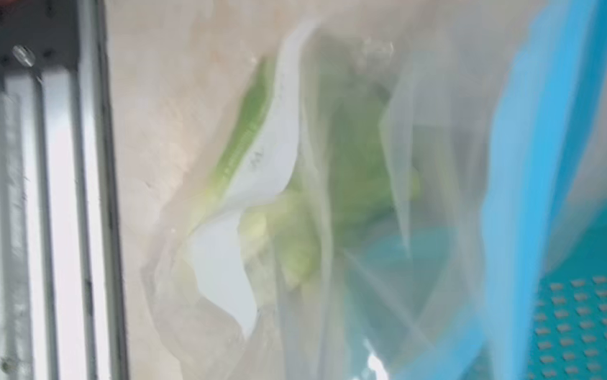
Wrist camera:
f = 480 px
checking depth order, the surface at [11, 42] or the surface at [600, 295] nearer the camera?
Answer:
Depth-wise, of the surface at [11, 42] and the surface at [600, 295], the nearer is the surface at [600, 295].
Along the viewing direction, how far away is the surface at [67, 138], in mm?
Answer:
The surface at [67, 138] is at a depth of 388 millimeters.
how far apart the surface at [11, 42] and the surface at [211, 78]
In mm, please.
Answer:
The straight-line distance between the surface at [11, 42] and the surface at [211, 78] is 157 millimeters.
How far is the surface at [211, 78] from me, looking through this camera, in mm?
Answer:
The surface at [211, 78] appears at a camera distance of 376 millimeters.
